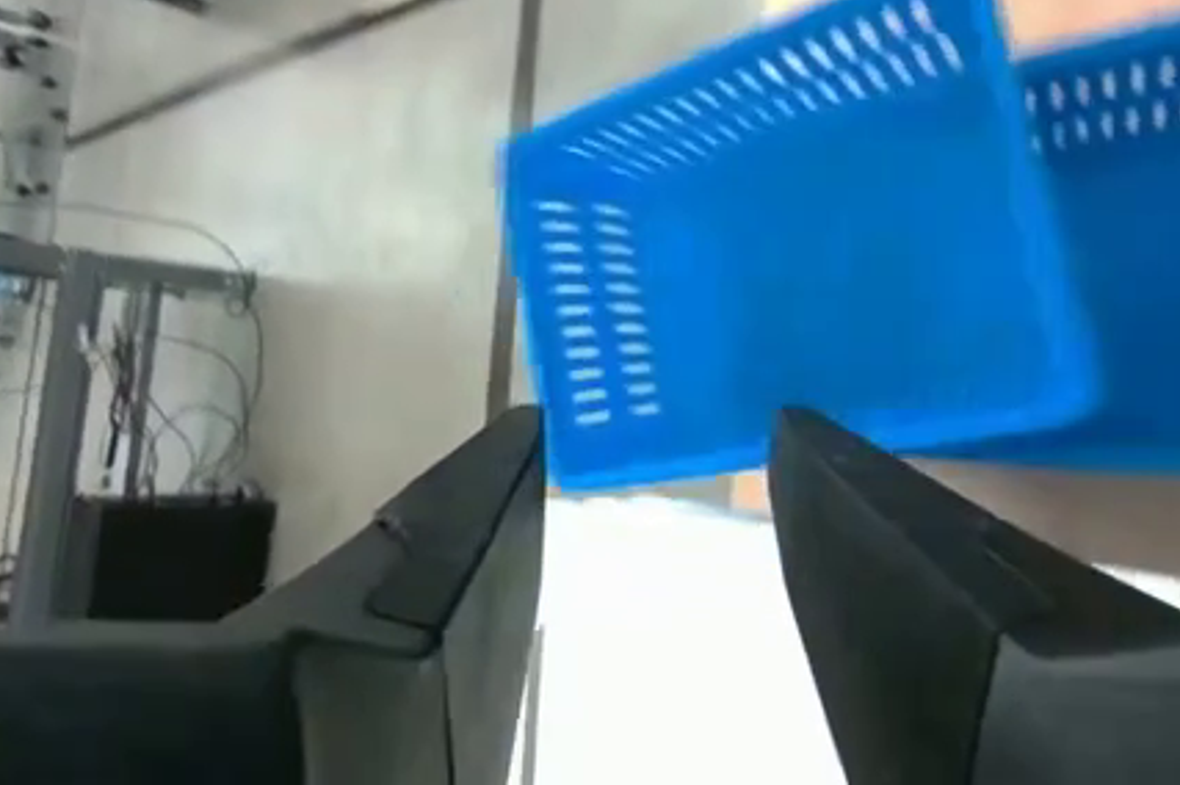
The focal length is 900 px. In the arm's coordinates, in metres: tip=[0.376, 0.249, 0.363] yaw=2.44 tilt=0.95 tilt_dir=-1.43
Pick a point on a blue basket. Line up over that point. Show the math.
Blue basket: pixel (1156, 150)
Going straight down, the gripper lands at: (1157, 473)
Error right in the image ≈ 0.010 m
Error up in the image ≈ 0.095 m
Image right, in the arm's axes = (cos(yaw), sin(yaw)) = (cos(2.44), sin(2.44)) = (-0.764, 0.645)
Image up, in the arm's axes = (-sin(yaw), cos(yaw)) = (-0.645, -0.764)
Move = error right * image right + error up * image up = 0.010 * (-0.764, 0.645) + 0.095 * (-0.645, -0.764) = (-0.069, -0.066) m
Target = tip + move = (0.376, 0.249) + (-0.069, -0.066) = (0.307, 0.183) m
Length of the move = sqrt((-0.069)^2 + (-0.066)^2) = 0.095 m
Already lined up (within 0.02 m)? 0.095 >= 0.02, so no
